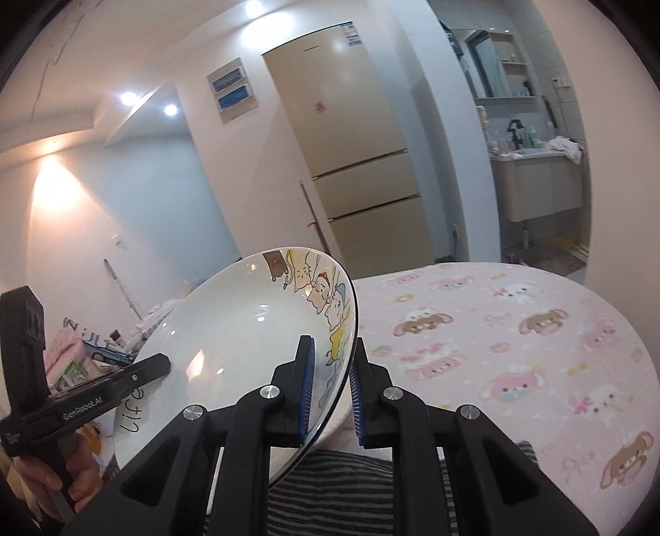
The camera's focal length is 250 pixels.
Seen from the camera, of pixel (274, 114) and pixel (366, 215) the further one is pixel (274, 114).
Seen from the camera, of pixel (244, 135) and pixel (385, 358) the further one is pixel (244, 135).
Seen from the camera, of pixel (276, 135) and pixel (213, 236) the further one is pixel (213, 236).
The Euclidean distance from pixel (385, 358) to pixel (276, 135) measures 1.76 meters.
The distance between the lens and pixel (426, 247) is 1.36 meters.
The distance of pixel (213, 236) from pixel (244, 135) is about 2.23 meters.
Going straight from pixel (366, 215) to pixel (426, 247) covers 0.38 meters.
